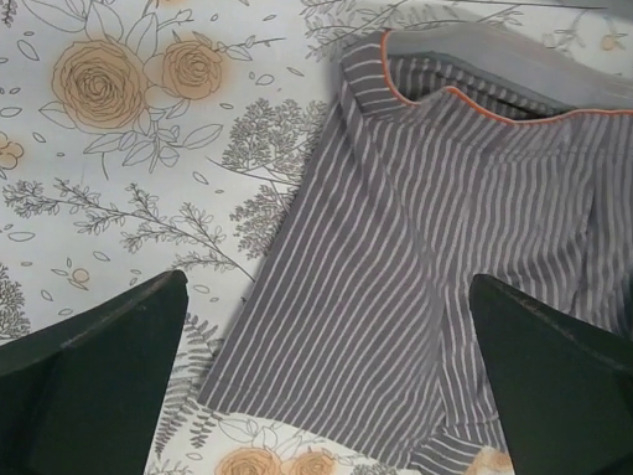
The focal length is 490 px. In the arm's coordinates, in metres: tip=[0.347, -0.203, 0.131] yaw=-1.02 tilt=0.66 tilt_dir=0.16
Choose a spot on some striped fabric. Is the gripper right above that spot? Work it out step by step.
Striped fabric: at (431, 190)
Where the gripper would land: (270, 206)
Offset right in the image ≈ 0.090 m
Offset up in the image ≈ 0.005 m
Image right, in the arm's axes = (cos(yaw), sin(yaw)) = (cos(-1.02), sin(-1.02)) = (0.523, -0.852)
Image up, in the arm's axes = (-sin(yaw), cos(yaw)) = (0.852, 0.523)
Move = offset right · image right + offset up · image up = 0.090 · (0.523, -0.852) + 0.005 · (0.852, 0.523) = (0.051, -0.074) m
Target = tip + move = (0.347, -0.203) + (0.051, -0.074) = (0.398, -0.277) m
Length of the move = √(0.051² + (-0.074)²) = 0.090 m
Lined up (within 0.02 m)? 0.090 ≥ 0.02, so no
